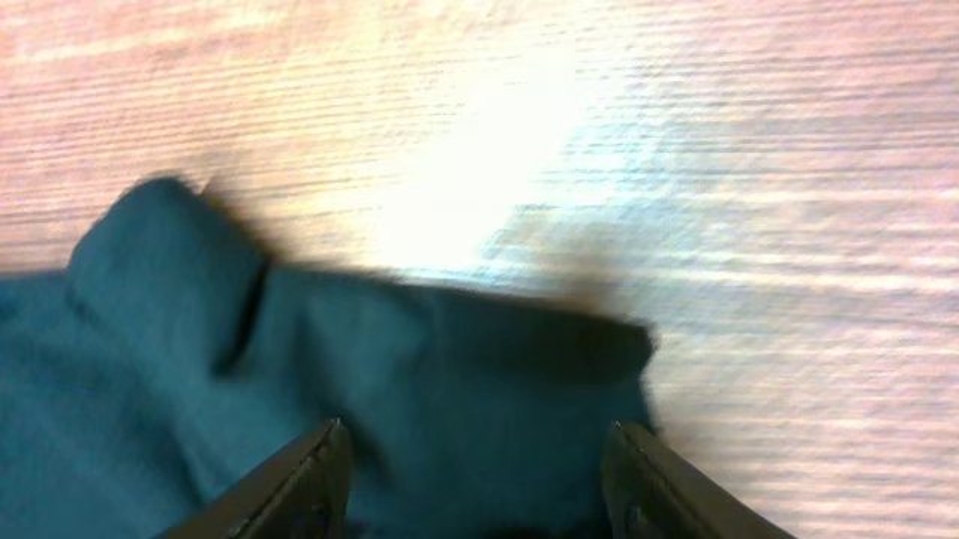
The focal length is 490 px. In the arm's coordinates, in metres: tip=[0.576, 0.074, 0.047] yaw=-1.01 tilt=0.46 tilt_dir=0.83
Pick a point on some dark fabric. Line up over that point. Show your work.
Dark fabric: pixel (188, 349)
Going straight down, the gripper lands at: (496, 390)
Gap right in the picture ≈ -0.091 m
Gap up in the picture ≈ 0.011 m
Picture right, in the arm's axes = (cos(yaw), sin(yaw)) = (cos(-1.01), sin(-1.01)) = (0.532, -0.847)
Picture up, in the arm's axes = (-sin(yaw), cos(yaw)) = (0.847, 0.532)
Move = gap right * picture right + gap up * picture up = -0.091 * (0.532, -0.847) + 0.011 * (0.847, 0.532) = (-0.039, 0.083) m
New position = tip + move = (0.576, 0.074) + (-0.039, 0.083) = (0.537, 0.157) m
Distance to move = sqrt((-0.039)^2 + 0.083^2) = 0.092 m
Lined up already (within 0.02 m)? 0.092 >= 0.02, so no
